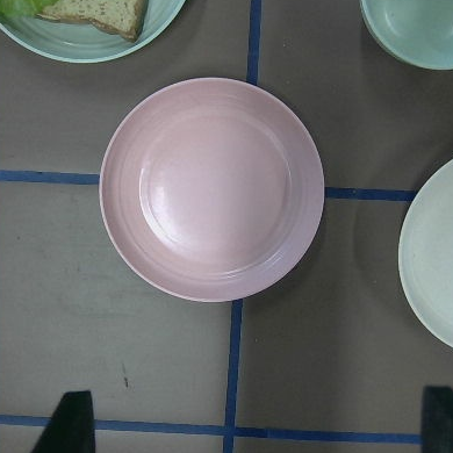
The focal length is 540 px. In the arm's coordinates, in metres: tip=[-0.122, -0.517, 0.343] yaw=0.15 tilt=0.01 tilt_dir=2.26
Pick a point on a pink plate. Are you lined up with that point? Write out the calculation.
Pink plate: at (213, 188)
Spot straight below the gripper: (226, 232)
Gap right in the picture ≈ -0.012 m
Gap up in the picture ≈ 0.040 m
Picture right, in the arm's axes = (cos(yaw), sin(yaw)) = (cos(0.15), sin(0.15)) = (0.989, 0.149)
Picture up, in the arm's axes = (-sin(yaw), cos(yaw)) = (-0.149, 0.989)
Move = gap right × picture right + gap up × picture up = -0.012 × (0.989, 0.149) + 0.040 × (-0.149, 0.989) = (-0.018, 0.038) m
Goal = tip + move = (-0.122, -0.517) + (-0.018, 0.038) = (-0.140, -0.479) m
Length of the move = √((-0.018)² + 0.038²) = 0.042 m
Lined up (within 0.02 m)? 0.042 ≥ 0.02, so no
